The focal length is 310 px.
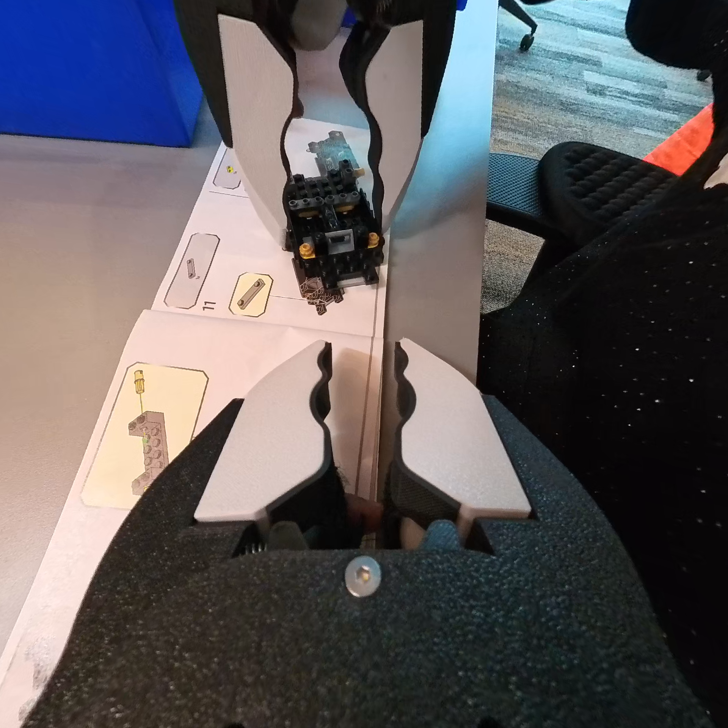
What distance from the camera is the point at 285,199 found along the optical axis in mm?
160

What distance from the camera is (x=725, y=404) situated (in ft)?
0.392

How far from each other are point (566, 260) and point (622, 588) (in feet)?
0.882

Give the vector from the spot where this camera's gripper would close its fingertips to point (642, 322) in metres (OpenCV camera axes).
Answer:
(0.148, -0.014, 0.018)

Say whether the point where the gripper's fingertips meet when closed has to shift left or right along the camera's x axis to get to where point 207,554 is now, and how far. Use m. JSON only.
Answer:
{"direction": "left", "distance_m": 0.029}

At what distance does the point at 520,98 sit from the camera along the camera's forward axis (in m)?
1.567

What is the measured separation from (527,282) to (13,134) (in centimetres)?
50.7

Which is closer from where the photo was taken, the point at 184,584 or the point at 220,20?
the point at 184,584

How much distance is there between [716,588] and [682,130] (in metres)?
1.513

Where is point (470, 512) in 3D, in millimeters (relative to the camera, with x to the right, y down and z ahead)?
(22, 31, 63)

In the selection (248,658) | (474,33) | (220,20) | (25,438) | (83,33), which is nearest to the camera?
(248,658)

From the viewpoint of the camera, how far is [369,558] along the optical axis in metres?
0.052

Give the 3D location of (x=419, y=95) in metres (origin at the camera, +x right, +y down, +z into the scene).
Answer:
(0.026, -0.123, 0.139)

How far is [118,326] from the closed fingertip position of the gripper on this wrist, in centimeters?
13.2

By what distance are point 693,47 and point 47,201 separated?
42.2cm

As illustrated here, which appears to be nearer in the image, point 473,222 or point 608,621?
point 608,621

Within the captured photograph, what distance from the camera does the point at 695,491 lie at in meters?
0.122

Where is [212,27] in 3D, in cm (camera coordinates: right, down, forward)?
(-5.4, -12.0, 10.9)

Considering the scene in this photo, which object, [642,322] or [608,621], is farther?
[642,322]

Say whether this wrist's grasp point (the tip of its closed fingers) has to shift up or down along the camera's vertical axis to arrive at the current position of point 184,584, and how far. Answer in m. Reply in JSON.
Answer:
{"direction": "down", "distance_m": 0.046}

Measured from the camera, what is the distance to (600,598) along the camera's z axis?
0.163 feet

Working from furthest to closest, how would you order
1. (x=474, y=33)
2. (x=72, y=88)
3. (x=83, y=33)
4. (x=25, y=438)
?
1. (x=474, y=33)
2. (x=72, y=88)
3. (x=83, y=33)
4. (x=25, y=438)

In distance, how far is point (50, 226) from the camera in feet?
0.599

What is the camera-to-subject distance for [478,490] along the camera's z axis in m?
0.067

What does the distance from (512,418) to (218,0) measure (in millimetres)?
168

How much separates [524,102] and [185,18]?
2.088 meters

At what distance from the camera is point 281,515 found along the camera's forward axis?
65 mm
